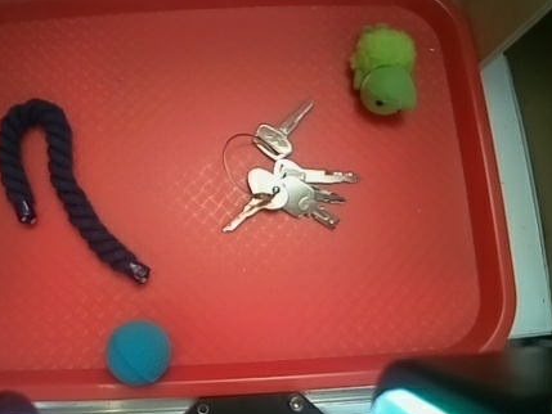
Please tell me the depth of pixel 478,104 as seen from the camera. Round it. Spell it out.
=> Thirty-five centimetres.
Please tell me the depth of the tray at 211,379 as seen from the camera. Round it. Spell it out.
=> Twenty-eight centimetres.
Checking: how far is pixel 251,274 from the tray at 211,379? Round it. Spell it out.
=> Eight centimetres.
How far back from the lens is pixel 160,374? Round it. Spell it out.
=> Twenty-six centimetres.
